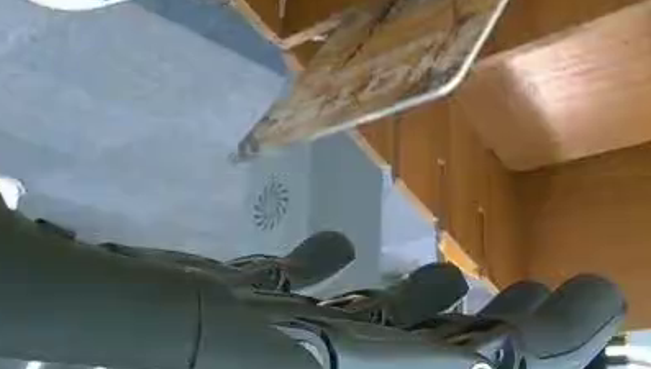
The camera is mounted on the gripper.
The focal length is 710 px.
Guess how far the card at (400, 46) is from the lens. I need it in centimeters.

13.2 cm

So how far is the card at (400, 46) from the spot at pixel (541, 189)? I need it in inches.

5.5 in

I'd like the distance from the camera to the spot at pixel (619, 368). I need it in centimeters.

458.2 cm

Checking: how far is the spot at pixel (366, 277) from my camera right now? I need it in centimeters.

134.4 cm

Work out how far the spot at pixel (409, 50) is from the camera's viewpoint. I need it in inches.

5.0 in

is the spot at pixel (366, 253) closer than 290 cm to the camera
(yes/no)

yes

